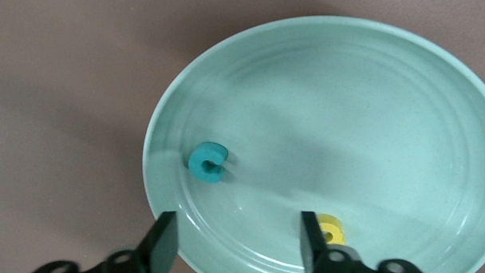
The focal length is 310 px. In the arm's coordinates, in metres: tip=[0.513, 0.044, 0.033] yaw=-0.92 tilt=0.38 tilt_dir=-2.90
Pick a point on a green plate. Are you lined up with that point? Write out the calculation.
Green plate: pixel (382, 120)
Spot straight below the gripper: (250, 182)
Error right in the picture ≈ 0.074 m
Error up in the picture ≈ 0.046 m
Picture right, in the arm's axes = (cos(yaw), sin(yaw)) = (cos(-0.92), sin(-0.92)) = (0.606, -0.796)
Picture up, in the arm's axes = (-sin(yaw), cos(yaw)) = (0.796, 0.606)
Move = error right × picture right + error up × picture up = 0.074 × (0.606, -0.796) + 0.046 × (0.796, 0.606) = (0.081, -0.031) m
New position = tip + move = (0.513, 0.044) + (0.081, -0.031) = (0.594, 0.013) m
Distance to move = √(0.081² + (-0.031)²) = 0.087 m
Lined up (within 0.02 m)? 0.087 ≥ 0.02, so no
